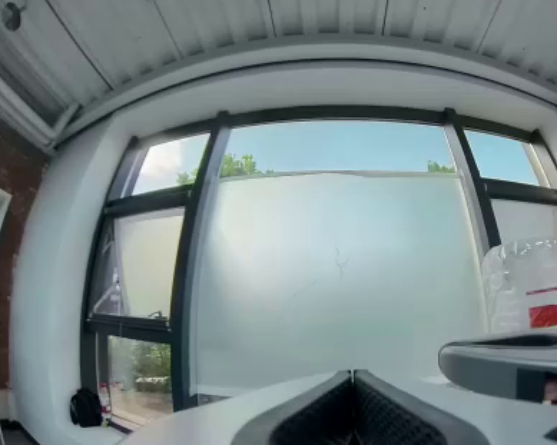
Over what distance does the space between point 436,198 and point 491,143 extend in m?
0.83

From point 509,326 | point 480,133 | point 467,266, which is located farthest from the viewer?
point 480,133

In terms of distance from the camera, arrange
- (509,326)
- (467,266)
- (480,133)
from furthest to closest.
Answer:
(480,133)
(467,266)
(509,326)

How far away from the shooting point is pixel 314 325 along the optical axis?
950 mm

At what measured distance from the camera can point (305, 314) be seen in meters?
0.98

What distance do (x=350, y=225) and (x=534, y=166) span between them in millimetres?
1686

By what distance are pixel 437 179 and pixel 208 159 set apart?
1.44 metres

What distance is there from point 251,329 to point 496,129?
224.4cm

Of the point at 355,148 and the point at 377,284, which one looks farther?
the point at 355,148

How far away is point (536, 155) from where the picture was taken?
38.77 inches

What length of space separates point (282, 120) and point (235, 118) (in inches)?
14.50

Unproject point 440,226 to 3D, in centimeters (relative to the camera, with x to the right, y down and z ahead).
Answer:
(88.0, -1.0, 98.2)

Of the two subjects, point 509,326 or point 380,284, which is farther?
point 380,284

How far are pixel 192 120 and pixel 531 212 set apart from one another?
8.361 ft

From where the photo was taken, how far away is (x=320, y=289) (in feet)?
3.33

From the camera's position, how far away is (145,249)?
1.47 m

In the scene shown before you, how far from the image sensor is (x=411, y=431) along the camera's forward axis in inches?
1.65

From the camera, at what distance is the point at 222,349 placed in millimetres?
1021

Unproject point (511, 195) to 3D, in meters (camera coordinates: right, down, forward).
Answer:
(1.396, -0.259, 0.859)

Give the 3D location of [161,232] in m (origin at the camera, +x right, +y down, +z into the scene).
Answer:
(-0.793, 0.046, 1.479)

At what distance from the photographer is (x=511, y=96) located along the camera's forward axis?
90.6 centimetres

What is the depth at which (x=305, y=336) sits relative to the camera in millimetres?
938

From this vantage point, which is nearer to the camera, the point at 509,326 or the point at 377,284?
the point at 509,326
